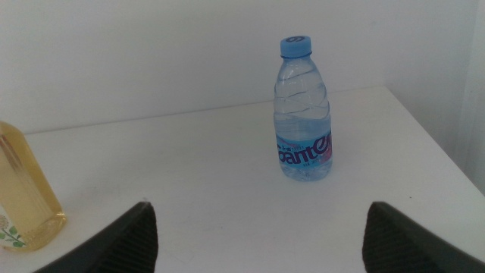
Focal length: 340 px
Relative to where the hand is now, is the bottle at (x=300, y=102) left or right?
For alignment with the bottle at (x=300, y=102), the direction of travel is right.

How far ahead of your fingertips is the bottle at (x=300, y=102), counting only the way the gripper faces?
The gripper's remaining advance to be level with the bottle at (x=300, y=102) is 258 mm.

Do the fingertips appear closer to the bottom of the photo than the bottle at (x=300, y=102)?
Yes.

